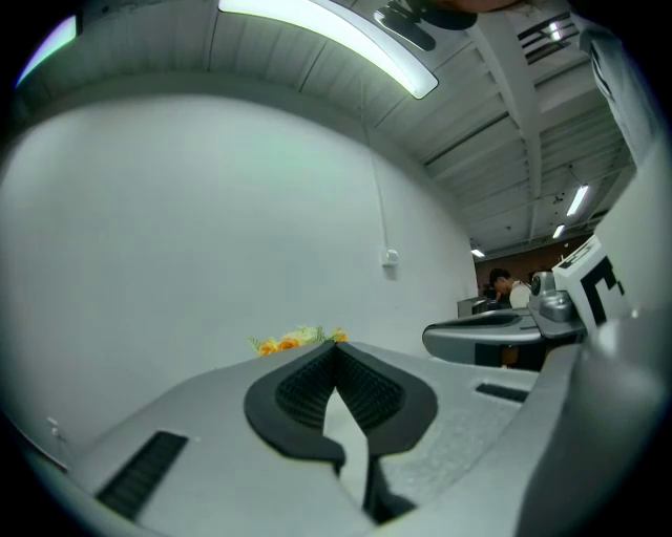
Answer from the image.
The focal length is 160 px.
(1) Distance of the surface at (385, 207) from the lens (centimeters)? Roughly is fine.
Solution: about 97 centimeters
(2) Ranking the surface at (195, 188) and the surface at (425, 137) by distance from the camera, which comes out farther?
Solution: the surface at (425, 137)
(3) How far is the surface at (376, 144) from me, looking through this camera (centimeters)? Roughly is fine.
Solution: about 113 centimeters
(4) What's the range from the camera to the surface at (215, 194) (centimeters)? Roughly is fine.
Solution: about 49 centimeters
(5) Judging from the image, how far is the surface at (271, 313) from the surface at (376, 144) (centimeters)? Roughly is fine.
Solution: about 147 centimeters
